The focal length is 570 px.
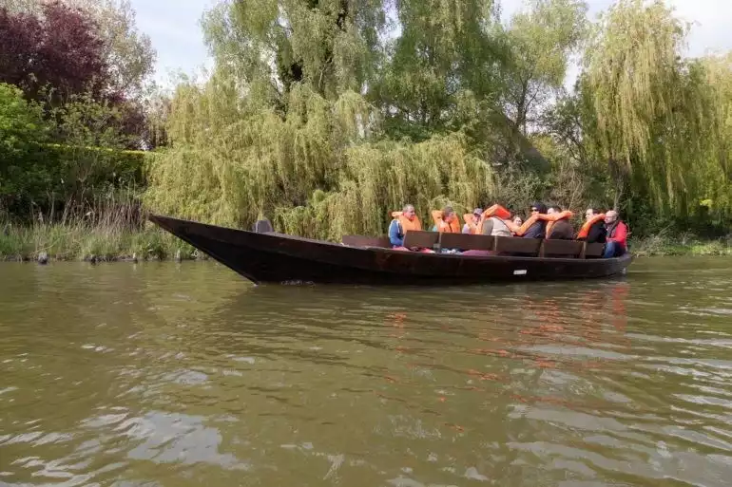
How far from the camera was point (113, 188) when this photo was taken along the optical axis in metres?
16.2

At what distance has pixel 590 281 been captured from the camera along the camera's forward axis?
33.9ft

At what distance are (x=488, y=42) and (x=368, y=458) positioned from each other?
17199mm

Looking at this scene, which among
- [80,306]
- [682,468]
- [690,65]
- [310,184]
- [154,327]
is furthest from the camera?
[690,65]

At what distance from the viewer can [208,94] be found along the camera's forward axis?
13.8 m

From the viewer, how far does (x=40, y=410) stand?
10.0 ft

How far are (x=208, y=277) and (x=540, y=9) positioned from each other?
17.6 meters

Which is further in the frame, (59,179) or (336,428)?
(59,179)

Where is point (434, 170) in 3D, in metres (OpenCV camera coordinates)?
(1.67, -1.78, 13.81)

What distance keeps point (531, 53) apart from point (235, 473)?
828 inches

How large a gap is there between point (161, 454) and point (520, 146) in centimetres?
1970

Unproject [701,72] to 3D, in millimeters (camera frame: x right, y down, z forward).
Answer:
(10675, -5451, 18141)

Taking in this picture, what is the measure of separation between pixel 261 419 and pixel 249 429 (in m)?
0.15

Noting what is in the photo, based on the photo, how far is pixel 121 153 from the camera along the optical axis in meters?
17.2

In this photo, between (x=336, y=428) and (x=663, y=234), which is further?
(x=663, y=234)

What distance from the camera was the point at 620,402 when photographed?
10.8 ft

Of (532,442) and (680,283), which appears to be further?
(680,283)

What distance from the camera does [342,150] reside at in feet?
45.1

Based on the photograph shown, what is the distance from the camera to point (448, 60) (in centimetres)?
1659

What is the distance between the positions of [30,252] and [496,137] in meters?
13.7

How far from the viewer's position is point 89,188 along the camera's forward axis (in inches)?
639

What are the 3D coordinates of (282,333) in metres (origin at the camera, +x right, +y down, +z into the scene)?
(-0.75, 0.81, 5.12)

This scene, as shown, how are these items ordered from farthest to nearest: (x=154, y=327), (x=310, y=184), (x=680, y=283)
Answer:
(x=310, y=184) → (x=680, y=283) → (x=154, y=327)
